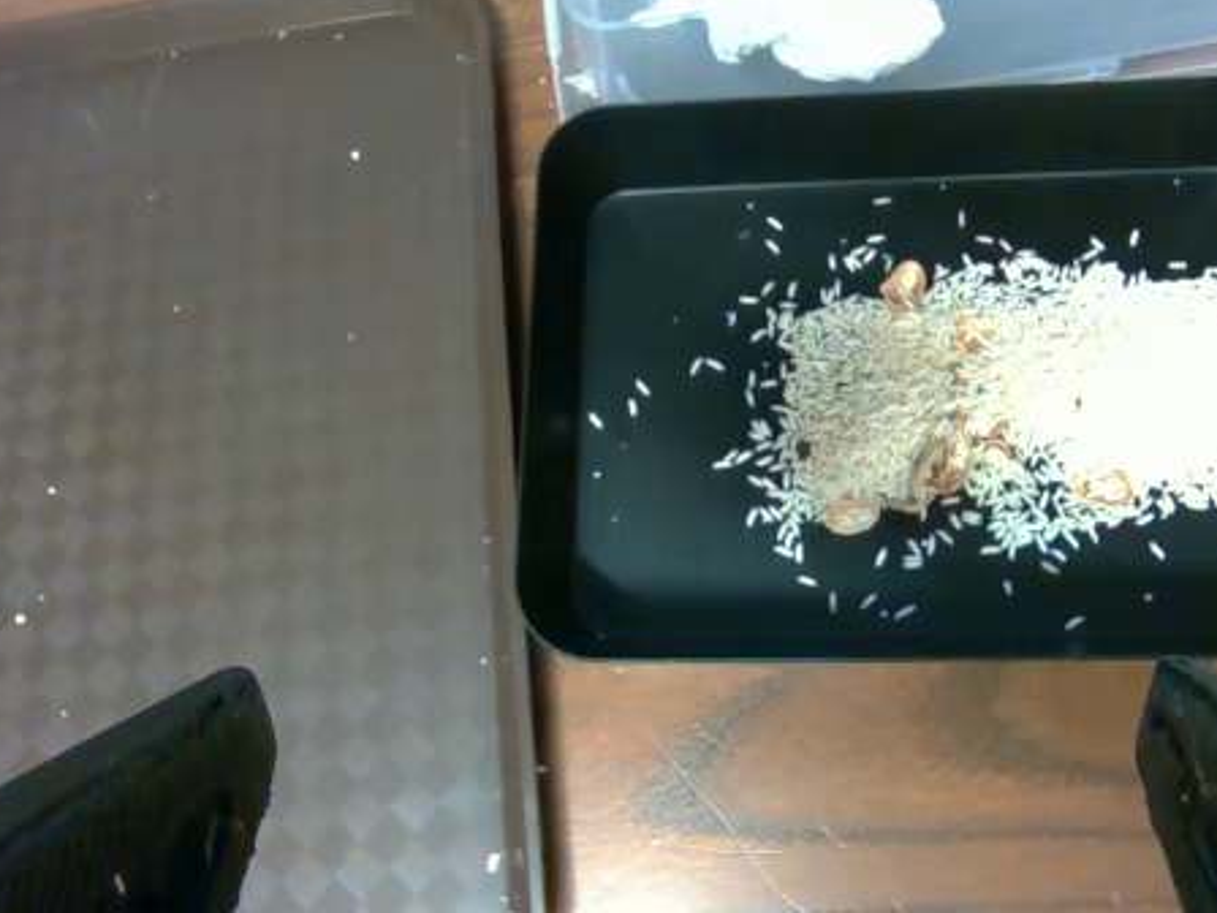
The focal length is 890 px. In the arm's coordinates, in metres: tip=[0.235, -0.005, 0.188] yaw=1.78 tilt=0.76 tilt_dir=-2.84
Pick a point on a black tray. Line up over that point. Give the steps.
Black tray: pixel (1212, 164)
Going straight down, the gripper lands at: (742, 729)
Offset right in the image ~ 0.175 m
Offset up in the image ~ 0.197 m
Image right, in the arm's axes = (cos(yaw), sin(yaw)) = (cos(1.78), sin(1.78)) = (-0.208, 0.978)
Image up, in the arm's axes = (-sin(yaw), cos(yaw)) = (-0.978, -0.208)
Move = offset right * image right + offset up * image up = 0.175 * (-0.208, 0.978) + 0.197 * (-0.978, -0.208) = (-0.229, 0.130) m
New position = tip + move = (0.235, -0.005) + (-0.229, 0.130) = (0.006, 0.125) m
Distance to move = sqrt((-0.229)**2 + 0.130**2) = 0.263 m
Lined up before moving (within 0.02 m)? 0.263 >= 0.02, so no
